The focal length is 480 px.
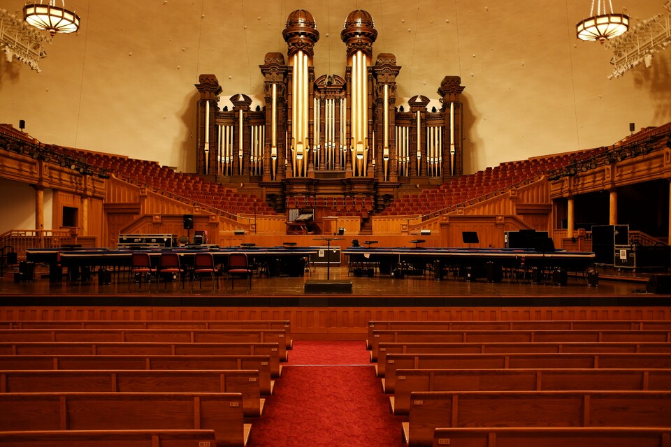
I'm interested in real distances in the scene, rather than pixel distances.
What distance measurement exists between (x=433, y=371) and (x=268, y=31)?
61.6 ft

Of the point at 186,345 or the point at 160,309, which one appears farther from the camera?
the point at 160,309

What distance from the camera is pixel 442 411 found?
227 cm

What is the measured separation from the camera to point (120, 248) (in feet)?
30.1

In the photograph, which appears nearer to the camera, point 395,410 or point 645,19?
point 395,410

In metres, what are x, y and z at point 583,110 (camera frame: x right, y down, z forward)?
(8.16, -3.72, 15.89)

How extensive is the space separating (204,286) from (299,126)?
34.0ft

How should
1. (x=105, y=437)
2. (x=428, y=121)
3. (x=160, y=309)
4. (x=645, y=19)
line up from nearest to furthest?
(x=105, y=437) < (x=160, y=309) < (x=645, y=19) < (x=428, y=121)

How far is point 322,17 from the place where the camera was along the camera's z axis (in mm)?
19312

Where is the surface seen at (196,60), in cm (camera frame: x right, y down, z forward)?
(-543, -636, 1880)

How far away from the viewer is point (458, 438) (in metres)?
1.82

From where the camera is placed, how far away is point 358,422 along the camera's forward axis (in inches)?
124

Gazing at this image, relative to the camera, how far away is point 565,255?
26.3ft

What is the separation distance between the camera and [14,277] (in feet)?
28.0

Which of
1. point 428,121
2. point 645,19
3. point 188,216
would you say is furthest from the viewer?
point 428,121

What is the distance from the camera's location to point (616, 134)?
48.9 feet

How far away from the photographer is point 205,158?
17.7 m

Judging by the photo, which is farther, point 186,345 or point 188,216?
point 188,216

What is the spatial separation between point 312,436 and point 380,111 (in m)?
15.6

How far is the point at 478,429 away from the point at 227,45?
1944 cm

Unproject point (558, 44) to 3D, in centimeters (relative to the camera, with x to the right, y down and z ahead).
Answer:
(755, -606, 1631)

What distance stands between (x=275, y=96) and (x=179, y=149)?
4380mm

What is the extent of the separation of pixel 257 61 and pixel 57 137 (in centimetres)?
780
